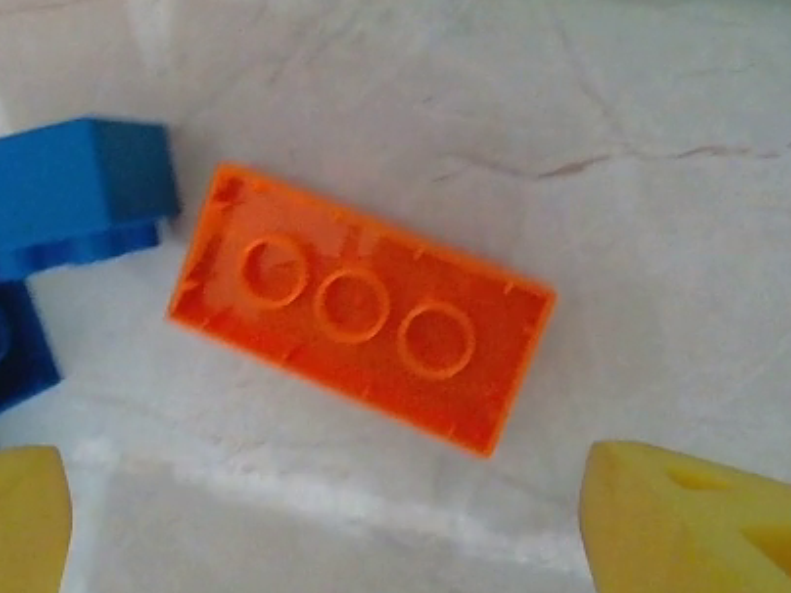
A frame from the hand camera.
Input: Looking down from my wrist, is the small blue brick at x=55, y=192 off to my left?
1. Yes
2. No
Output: 1
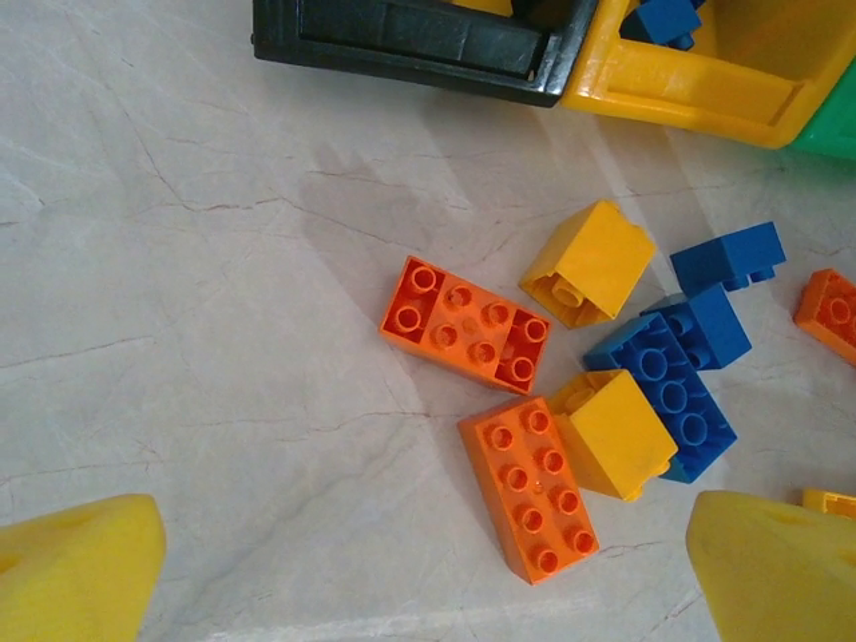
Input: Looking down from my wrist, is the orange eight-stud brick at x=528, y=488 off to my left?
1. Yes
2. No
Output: 2
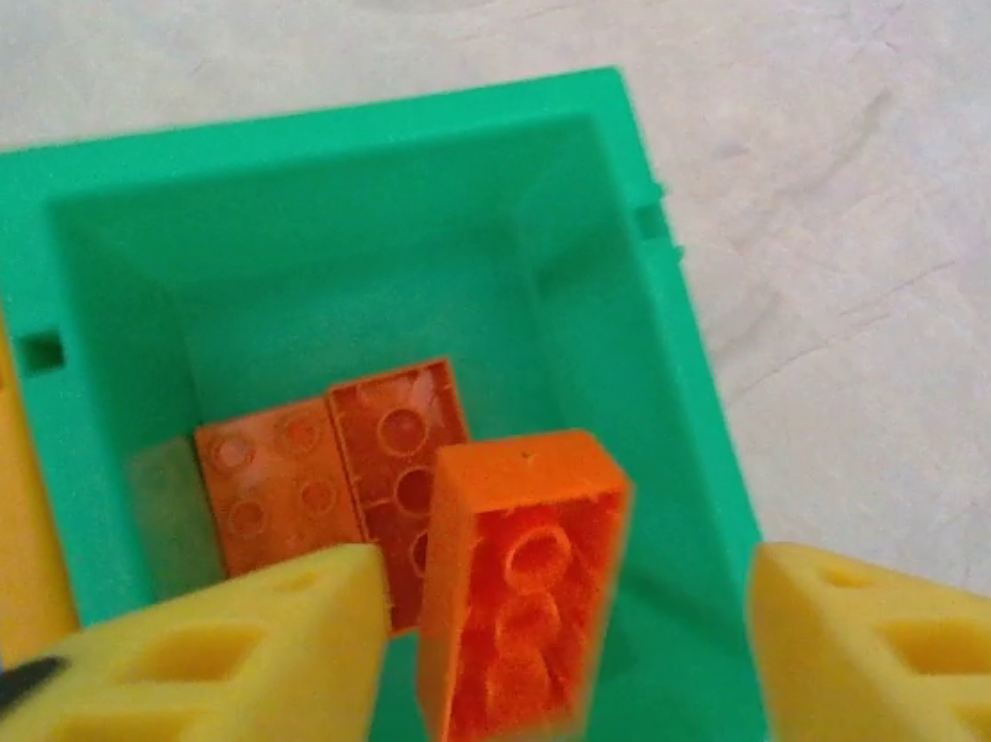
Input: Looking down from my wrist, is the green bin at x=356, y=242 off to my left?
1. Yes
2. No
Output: 1
